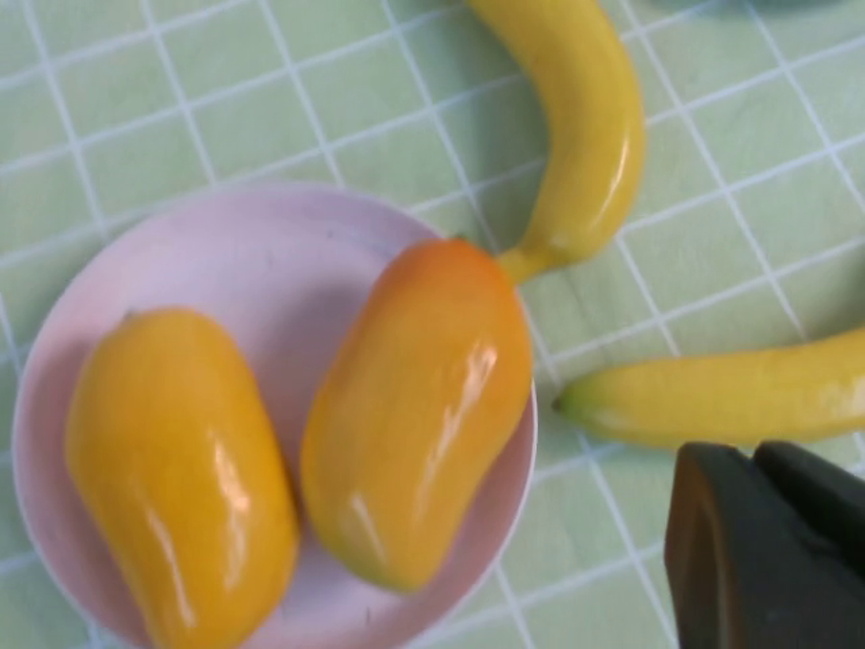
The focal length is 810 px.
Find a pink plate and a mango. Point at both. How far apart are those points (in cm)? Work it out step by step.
Pink plate: at (280, 262), depth ~ 32.9 cm
Mango: at (419, 404), depth ~ 25.0 cm
Difference across the image ~ 7.6 cm
Depth difference = 32.9 - 25.0 = 7.9 cm
Straight-line distance = sqrt(difference across the image**2 + depth difference**2) = sqrt(7.6**2 + 7.9**2) = 11.0 cm
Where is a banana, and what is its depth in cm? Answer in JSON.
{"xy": [562, 41], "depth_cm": 31.3}
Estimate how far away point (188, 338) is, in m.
0.270
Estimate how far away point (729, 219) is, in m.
0.331
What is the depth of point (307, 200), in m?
0.320
